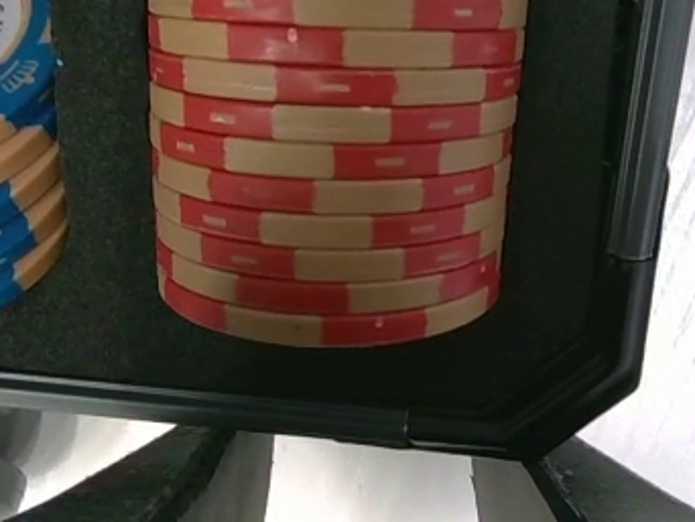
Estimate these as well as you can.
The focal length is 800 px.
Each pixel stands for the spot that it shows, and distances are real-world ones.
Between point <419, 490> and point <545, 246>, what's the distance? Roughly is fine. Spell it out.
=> three inches
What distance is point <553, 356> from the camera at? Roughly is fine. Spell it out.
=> four inches
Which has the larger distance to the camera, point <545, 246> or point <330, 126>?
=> point <545, 246>
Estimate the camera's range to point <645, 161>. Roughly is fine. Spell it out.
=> four inches
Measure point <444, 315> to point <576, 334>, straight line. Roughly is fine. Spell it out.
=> one inch
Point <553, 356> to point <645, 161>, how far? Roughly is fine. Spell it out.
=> one inch
